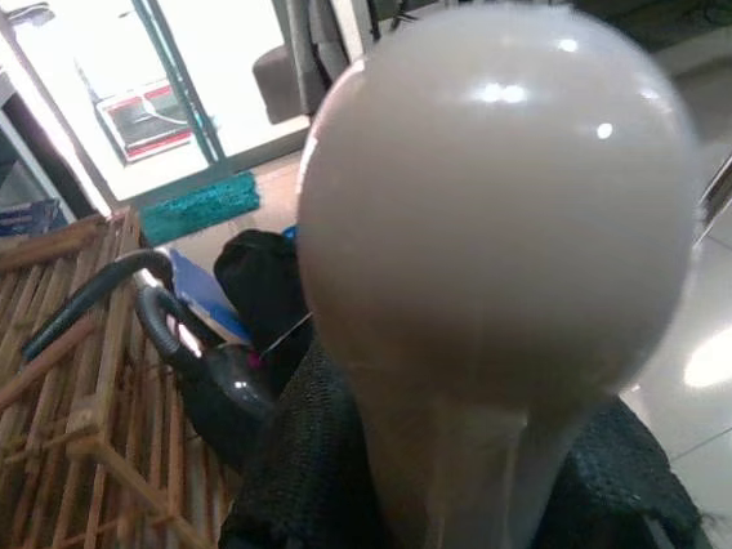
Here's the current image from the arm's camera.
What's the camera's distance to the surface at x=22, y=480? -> Depth: 0.83 m.
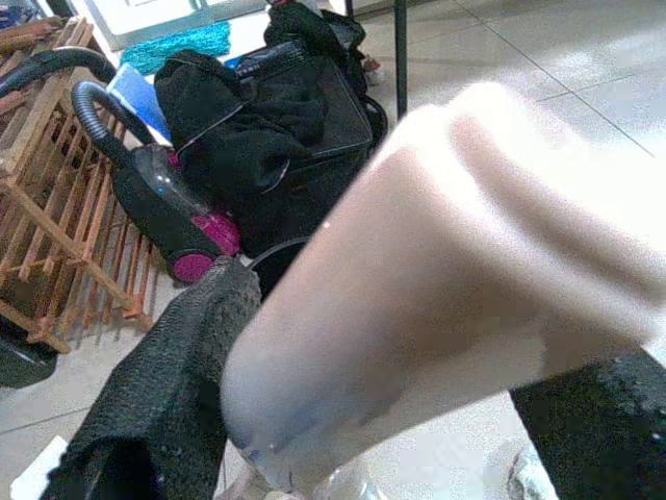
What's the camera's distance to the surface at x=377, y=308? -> Depth: 0.06 m.
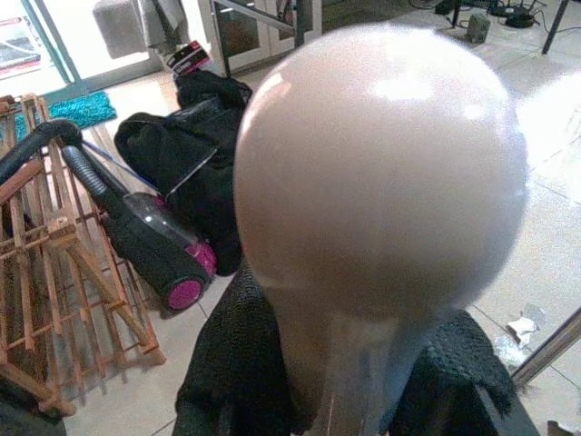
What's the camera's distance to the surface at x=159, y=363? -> Depth: 0.87 m.
